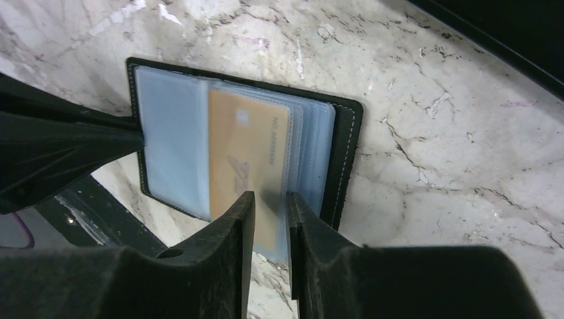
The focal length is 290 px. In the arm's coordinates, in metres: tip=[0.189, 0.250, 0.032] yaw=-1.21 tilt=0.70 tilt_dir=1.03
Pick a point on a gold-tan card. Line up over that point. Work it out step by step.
Gold-tan card: at (247, 119)
Going straight down, the gripper lands at: (282, 187)
Error right in the image ≈ -0.022 m
Error up in the image ≈ 0.036 m
Image right, in the arm's axes = (cos(yaw), sin(yaw)) = (cos(-1.21), sin(-1.21)) = (0.353, -0.936)
Image up, in the arm's axes = (-sin(yaw), cos(yaw)) = (0.936, 0.353)
Move = error right * image right + error up * image up = -0.022 * (0.353, -0.936) + 0.036 * (0.936, 0.353) = (0.026, 0.033) m
Target = tip + move = (0.189, 0.250) + (0.026, 0.033) = (0.215, 0.283) m
Length of the move = sqrt(0.026^2 + 0.033^2) = 0.042 m
Lined up before moving (within 0.02 m)? 0.042 >= 0.02, so no
